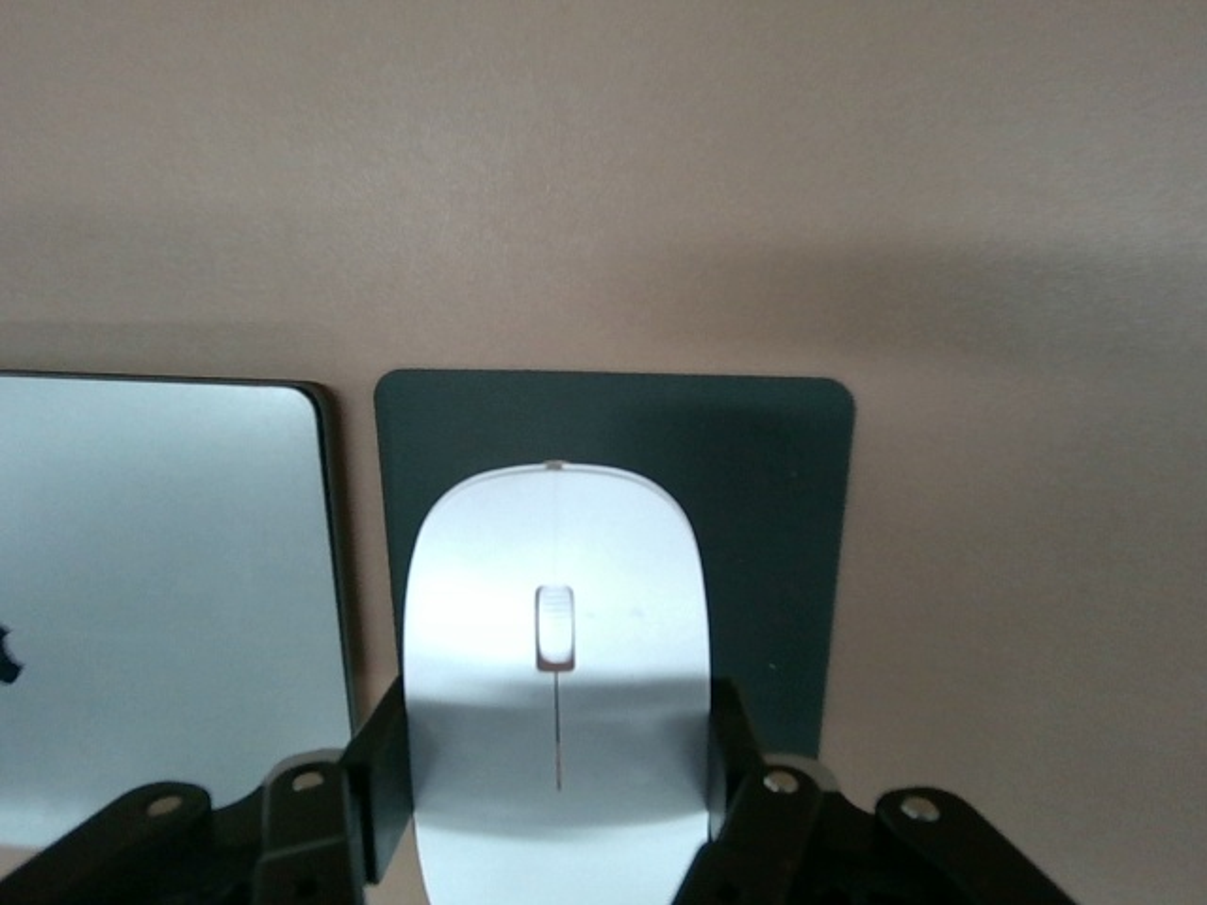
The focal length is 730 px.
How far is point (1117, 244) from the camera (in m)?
0.221
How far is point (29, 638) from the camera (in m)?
0.285
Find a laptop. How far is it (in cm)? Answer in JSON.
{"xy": [174, 640], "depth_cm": 27.9}
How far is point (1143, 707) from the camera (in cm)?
26.3
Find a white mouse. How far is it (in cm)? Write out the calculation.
Position in the image: (555, 617)
Edges: (404, 683), (708, 683)
Span in the image = 708 − 404 = 304 px
True span ≈ 5.5 cm
Depth = focal length × true span ÷ span in the image = 730 × 5.5 ÷ 304 = 13.2 cm
